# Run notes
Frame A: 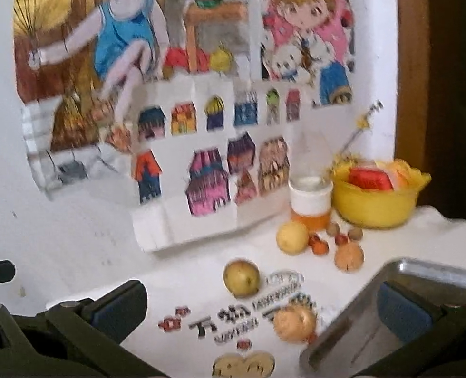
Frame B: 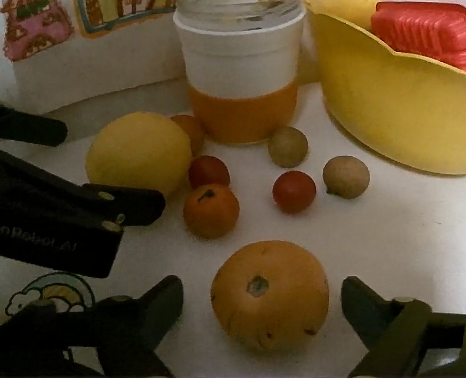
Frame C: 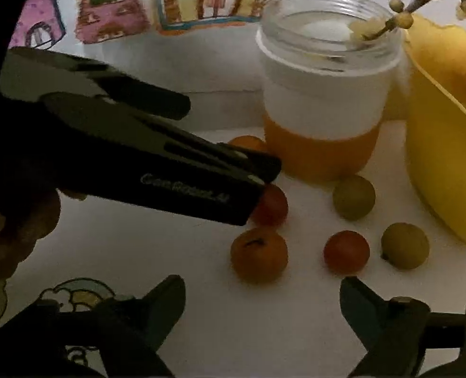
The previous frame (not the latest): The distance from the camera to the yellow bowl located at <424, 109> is 174 mm.
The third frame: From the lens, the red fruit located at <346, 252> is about 178 mm away.
